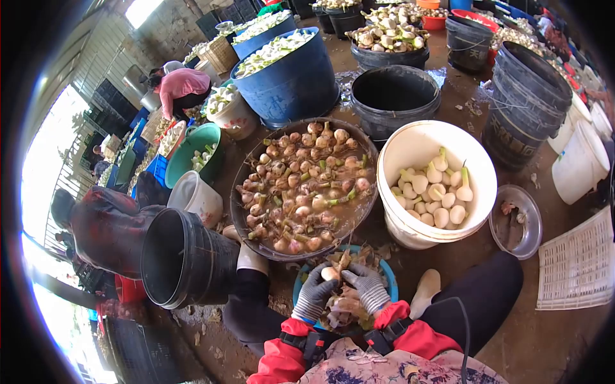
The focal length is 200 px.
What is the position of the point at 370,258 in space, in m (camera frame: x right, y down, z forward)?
(0.146, 0.198, 0.615)

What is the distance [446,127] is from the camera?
0.450 m

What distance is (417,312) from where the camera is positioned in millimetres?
468

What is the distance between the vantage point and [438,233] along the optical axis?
0.368m

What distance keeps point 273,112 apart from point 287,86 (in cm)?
20.0

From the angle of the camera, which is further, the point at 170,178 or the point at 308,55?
the point at 170,178

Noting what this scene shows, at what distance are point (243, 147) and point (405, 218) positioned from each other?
1333mm

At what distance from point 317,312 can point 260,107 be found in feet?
3.324

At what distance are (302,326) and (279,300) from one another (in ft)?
1.419

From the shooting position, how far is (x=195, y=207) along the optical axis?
0.830m

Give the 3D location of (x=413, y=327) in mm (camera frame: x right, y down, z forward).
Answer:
(179, 264, 311)

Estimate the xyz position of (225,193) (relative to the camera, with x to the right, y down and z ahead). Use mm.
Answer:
(-655, -27, 1185)

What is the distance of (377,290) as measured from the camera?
0.387 meters

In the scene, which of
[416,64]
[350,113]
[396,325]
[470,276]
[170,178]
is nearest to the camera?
[396,325]

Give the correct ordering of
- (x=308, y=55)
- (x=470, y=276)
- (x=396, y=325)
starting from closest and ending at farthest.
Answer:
(x=396, y=325)
(x=470, y=276)
(x=308, y=55)

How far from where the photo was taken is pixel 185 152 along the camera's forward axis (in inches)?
51.61

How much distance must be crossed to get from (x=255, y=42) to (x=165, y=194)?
126.6cm

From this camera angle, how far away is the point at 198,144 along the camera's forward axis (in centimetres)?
133.6

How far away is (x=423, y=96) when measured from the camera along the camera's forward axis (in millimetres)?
690

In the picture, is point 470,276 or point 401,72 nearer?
point 470,276

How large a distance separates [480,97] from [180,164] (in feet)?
7.444

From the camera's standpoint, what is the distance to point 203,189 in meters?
0.874

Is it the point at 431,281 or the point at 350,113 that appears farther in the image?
the point at 350,113
